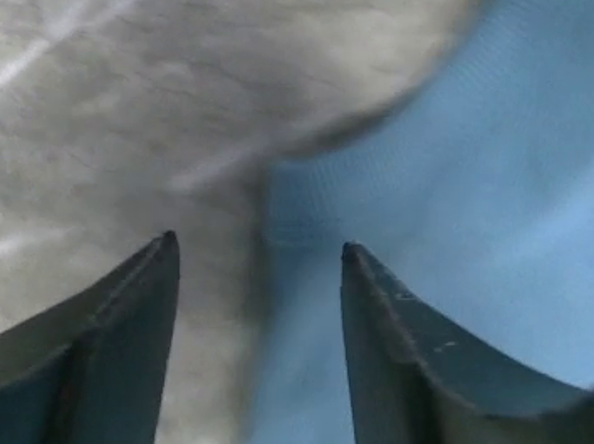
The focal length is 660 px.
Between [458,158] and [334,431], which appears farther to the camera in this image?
[334,431]

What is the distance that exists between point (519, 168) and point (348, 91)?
0.060 m

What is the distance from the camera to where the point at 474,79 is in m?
0.168

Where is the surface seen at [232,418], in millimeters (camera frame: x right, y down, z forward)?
(-19, 58, 197)

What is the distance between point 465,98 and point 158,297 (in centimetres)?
9.4

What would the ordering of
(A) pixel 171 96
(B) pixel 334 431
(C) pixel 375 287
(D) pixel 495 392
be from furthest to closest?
(B) pixel 334 431 > (A) pixel 171 96 > (C) pixel 375 287 > (D) pixel 495 392

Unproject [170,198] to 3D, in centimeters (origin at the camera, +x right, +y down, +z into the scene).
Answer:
(-3.0, -0.6, 15.7)

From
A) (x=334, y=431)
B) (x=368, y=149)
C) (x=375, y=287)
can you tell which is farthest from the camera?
(x=334, y=431)

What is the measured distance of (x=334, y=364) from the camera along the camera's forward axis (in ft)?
0.656

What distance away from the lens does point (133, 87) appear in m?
0.142

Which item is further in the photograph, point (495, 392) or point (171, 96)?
point (171, 96)

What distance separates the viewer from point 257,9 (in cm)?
14.2

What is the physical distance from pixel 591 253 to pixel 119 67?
0.157 metres

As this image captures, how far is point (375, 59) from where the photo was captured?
15.6 cm

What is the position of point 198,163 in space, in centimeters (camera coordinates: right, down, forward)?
(-2.3, -1.4, 15.5)

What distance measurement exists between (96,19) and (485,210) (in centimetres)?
11.8

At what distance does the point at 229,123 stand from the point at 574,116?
0.099 m

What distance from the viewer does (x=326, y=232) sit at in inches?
6.89

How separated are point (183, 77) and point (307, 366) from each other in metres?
0.095

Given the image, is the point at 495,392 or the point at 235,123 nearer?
the point at 495,392

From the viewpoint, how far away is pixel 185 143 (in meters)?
0.152

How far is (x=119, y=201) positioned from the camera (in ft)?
0.504

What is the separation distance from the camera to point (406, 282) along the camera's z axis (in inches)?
7.62
